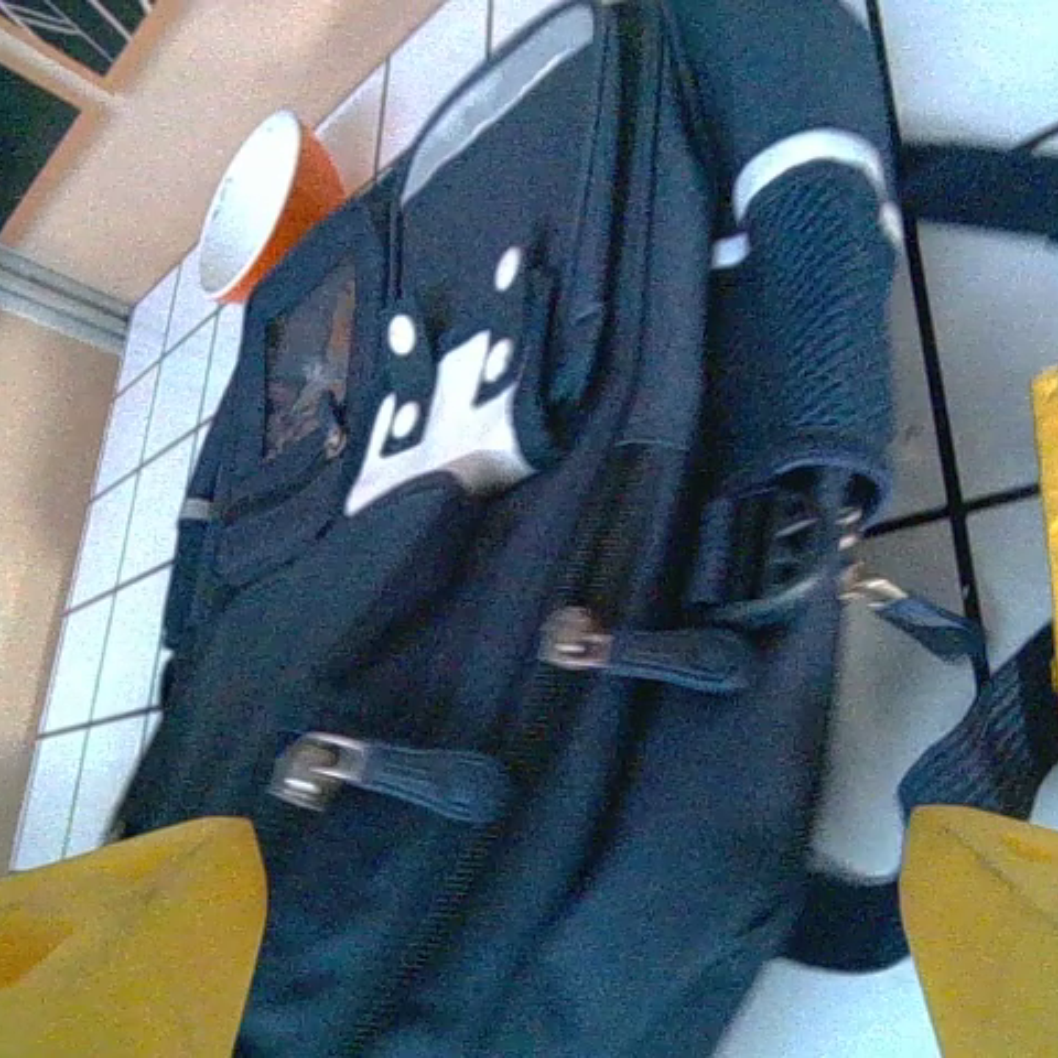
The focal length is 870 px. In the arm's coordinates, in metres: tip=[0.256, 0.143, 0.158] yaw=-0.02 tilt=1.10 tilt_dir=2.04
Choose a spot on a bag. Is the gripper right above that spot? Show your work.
Bag: pixel (514, 549)
Spot straight below the gripper: (1038, 896)
Error right in the image ≈ -0.076 m
Error up in the image ≈ 0.081 m
Image right, in the arm's axes = (cos(yaw), sin(yaw)) = (cos(-0.02), sin(-0.02)) = (1.000, -0.020)
Image up, in the arm's axes = (-sin(yaw), cos(yaw)) = (0.020, 1.000)
Move = error right × image right + error up × image up = -0.076 × (1.000, -0.020) + 0.081 × (0.020, 1.000) = (-0.074, 0.083) m
Target = tip + move = (0.256, 0.143) + (-0.074, 0.083) = (0.182, 0.226) m
Distance to move = √((-0.074)² + 0.083²) = 0.111 m
Lined up (within 0.02 m)? 0.111 ≥ 0.02, so no
